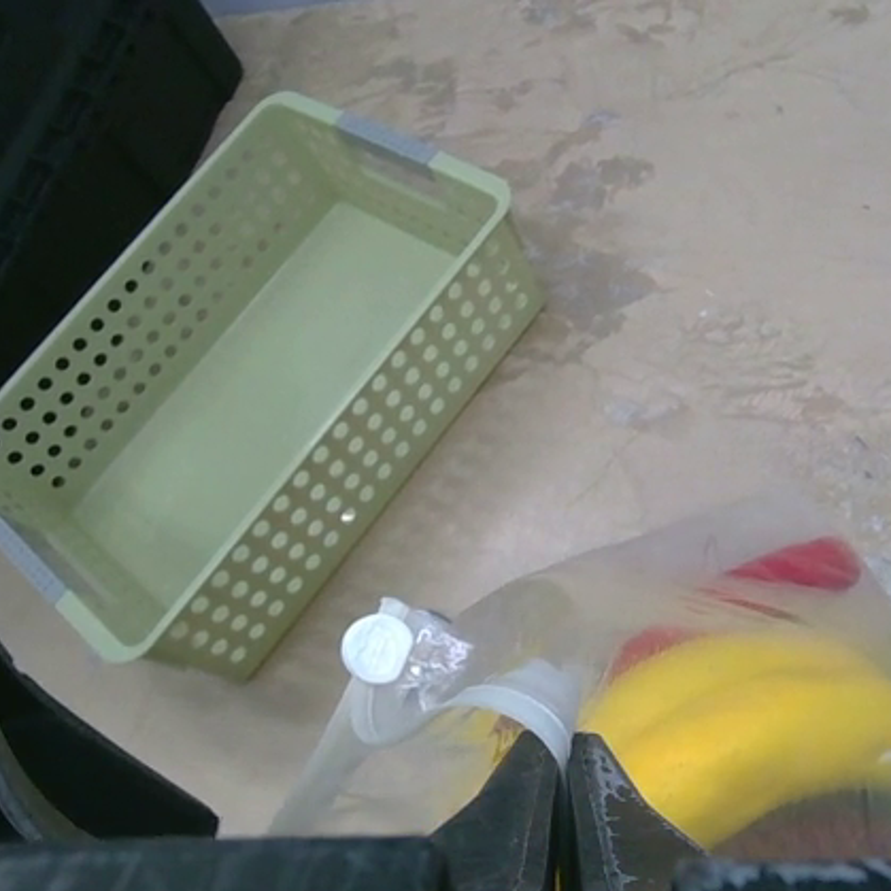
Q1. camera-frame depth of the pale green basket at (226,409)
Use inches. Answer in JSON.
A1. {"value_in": 22.4}

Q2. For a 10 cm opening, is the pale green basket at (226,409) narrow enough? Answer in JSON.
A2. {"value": false}

